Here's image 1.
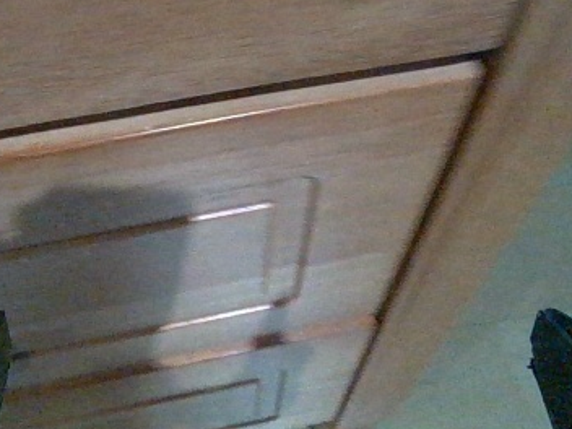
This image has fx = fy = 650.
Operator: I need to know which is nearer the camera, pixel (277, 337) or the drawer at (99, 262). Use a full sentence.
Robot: Weighing pixel (277, 337) against the drawer at (99, 262) for camera distance, the nearer is the drawer at (99, 262).
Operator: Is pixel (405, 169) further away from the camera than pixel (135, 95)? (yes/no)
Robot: yes
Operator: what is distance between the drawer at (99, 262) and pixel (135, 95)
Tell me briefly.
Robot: Straight-line distance, the drawer at (99, 262) to pixel (135, 95): 2.7 inches.
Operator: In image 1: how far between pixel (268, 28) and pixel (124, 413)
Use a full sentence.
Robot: Measured point to point, pixel (268, 28) and pixel (124, 413) are 8.8 inches apart.
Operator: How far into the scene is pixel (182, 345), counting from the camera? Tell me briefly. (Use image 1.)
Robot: Along the camera's viewing axis, pixel (182, 345) is 10.2 inches out.
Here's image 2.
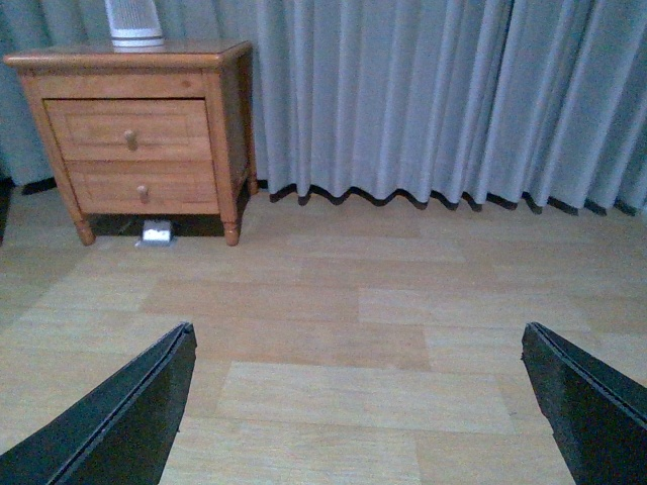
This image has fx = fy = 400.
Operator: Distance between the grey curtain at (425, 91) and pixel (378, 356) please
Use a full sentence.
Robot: Taking depth into account, the grey curtain at (425, 91) and pixel (378, 356) are 30.8 inches apart.
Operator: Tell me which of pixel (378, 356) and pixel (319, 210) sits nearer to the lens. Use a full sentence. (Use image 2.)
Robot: In the depth comparison of pixel (378, 356) and pixel (319, 210), the closer one is pixel (378, 356).
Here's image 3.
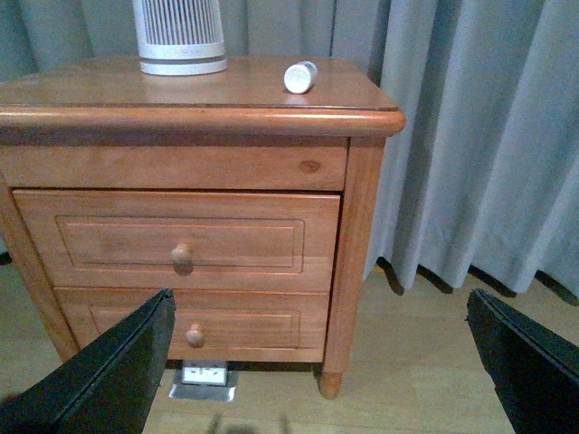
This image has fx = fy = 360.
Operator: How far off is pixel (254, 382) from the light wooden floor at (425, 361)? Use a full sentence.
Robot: The Euclidean distance from the light wooden floor at (425, 361) to pixel (254, 382) measures 13.5 inches.
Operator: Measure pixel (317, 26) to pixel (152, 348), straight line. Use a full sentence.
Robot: Measured in 3D, the distance from pixel (317, 26) to pixel (152, 348) is 27.8 inches.
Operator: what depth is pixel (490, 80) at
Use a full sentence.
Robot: Relative to the camera, pixel (490, 80) sits at a depth of 26.3 inches.
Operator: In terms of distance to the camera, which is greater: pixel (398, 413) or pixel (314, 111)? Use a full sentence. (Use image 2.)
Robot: Given pixel (398, 413) and pixel (314, 111), the farther one from the lens is pixel (314, 111).
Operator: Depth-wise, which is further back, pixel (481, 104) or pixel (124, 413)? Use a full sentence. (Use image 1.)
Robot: From the camera's viewpoint, the farther of pixel (481, 104) and pixel (124, 413) is pixel (124, 413).
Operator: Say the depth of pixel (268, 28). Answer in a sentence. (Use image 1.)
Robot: The distance between the camera and pixel (268, 28) comes out to 5.5 inches.
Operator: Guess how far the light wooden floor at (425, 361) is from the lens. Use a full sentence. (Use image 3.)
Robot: The distance between the camera and the light wooden floor at (425, 361) comes out to 28.3 inches.
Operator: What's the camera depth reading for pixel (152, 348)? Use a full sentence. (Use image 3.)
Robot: Relative to the camera, pixel (152, 348) sits at a depth of 3.4 inches.
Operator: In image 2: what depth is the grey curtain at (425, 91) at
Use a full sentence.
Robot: The estimated depth of the grey curtain at (425, 91) from the camera is 45.9 inches.
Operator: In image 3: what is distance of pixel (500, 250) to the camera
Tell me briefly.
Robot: Pixel (500, 250) sits 33.7 inches from the camera.
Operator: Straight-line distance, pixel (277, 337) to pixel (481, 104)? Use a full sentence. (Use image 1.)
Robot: The vector from pixel (277, 337) to pixel (481, 104) has a length of 5.4 inches.
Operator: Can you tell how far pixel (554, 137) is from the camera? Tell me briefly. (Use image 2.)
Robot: Measured from the camera, pixel (554, 137) is 47.6 inches away.
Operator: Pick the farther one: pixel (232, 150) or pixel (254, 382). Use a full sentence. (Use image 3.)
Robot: Seen from the camera, of pixel (232, 150) and pixel (254, 382) the further one is pixel (254, 382).
